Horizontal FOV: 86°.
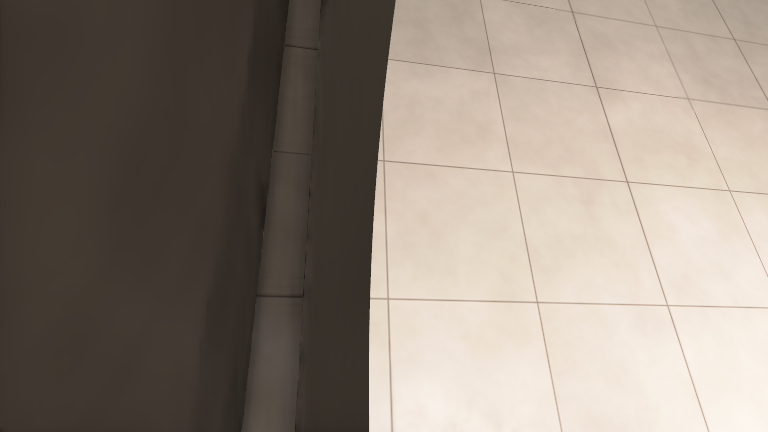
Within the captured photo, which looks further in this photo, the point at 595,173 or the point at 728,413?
the point at 595,173

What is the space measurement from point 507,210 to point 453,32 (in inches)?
31.59

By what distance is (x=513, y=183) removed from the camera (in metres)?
1.38

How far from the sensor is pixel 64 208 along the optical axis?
20.1 centimetres

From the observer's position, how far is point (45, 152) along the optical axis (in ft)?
0.60

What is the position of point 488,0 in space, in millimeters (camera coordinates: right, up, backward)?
(457, 942, -1791)

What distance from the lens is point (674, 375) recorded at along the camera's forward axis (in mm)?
1193

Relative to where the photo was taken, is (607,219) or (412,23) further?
(412,23)

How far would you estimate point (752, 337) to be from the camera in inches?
51.27

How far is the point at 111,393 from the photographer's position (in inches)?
10.39

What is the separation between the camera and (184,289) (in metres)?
0.41

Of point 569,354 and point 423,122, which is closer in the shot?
point 569,354

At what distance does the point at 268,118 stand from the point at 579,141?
1125mm

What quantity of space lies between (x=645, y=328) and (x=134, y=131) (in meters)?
1.42

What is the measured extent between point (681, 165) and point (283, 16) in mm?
1567

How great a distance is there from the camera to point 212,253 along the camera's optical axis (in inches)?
20.79

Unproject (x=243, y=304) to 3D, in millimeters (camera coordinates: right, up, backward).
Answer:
(-287, -181, -837)

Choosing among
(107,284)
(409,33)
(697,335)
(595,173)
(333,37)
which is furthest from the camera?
(409,33)

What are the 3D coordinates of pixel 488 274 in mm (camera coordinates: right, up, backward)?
(311, -174, -1218)

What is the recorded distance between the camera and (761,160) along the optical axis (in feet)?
5.52

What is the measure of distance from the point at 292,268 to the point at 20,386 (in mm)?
942

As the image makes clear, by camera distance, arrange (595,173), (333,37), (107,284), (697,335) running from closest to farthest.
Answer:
(333,37)
(107,284)
(697,335)
(595,173)

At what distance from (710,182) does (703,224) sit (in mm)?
215
